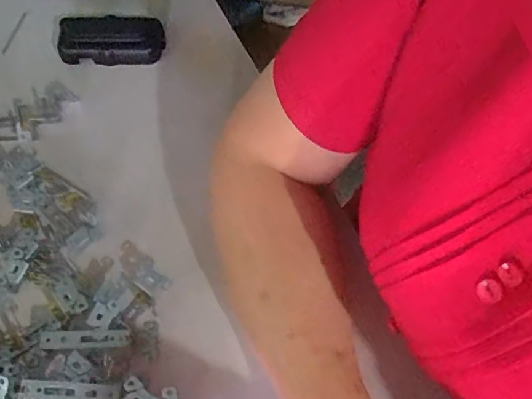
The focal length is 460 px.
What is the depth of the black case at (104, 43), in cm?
48.3
